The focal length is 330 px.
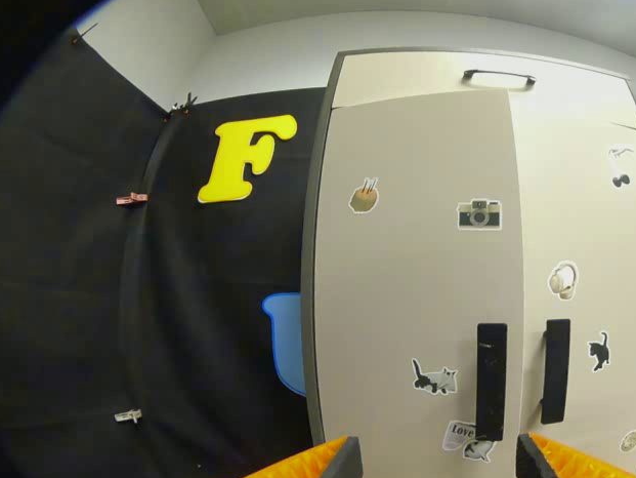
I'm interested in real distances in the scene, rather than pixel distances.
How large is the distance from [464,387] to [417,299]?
123mm

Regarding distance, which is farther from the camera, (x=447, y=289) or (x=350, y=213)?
(x=350, y=213)

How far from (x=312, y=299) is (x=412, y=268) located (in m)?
0.134

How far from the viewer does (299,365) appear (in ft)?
2.626

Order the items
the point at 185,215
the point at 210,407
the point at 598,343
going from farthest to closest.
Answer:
1. the point at 185,215
2. the point at 210,407
3. the point at 598,343

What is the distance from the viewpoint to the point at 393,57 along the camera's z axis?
49.5 cm

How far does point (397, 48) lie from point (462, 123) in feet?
0.980

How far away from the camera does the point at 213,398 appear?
81.7 cm

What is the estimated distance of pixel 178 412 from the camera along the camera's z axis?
2.657 feet

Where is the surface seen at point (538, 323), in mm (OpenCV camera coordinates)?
(245, 107, 297)

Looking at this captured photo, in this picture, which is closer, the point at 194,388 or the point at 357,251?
the point at 357,251

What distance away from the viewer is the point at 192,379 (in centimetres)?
83.7

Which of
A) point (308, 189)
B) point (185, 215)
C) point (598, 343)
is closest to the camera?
point (598, 343)

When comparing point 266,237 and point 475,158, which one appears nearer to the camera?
point 475,158

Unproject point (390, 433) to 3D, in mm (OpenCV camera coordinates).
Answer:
(68, 257, 316)

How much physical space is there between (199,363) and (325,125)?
2.531 ft

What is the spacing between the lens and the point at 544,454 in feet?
0.252

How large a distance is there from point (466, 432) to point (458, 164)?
1.130ft

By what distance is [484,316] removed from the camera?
0.943ft

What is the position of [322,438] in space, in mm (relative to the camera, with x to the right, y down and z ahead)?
(-17, 286, 356)

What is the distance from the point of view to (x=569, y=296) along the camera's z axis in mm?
291

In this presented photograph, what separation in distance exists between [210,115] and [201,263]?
0.602m

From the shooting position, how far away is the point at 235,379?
0.823 meters
